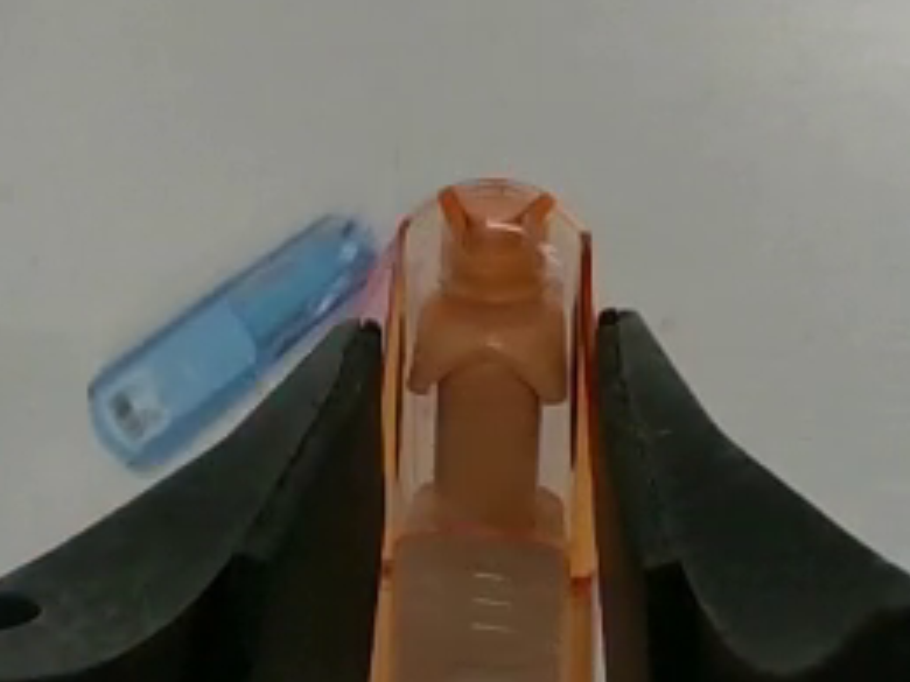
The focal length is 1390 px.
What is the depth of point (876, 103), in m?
0.33
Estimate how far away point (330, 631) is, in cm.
10.1
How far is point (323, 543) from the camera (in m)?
0.10
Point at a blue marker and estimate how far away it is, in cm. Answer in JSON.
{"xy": [166, 386], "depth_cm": 34.5}
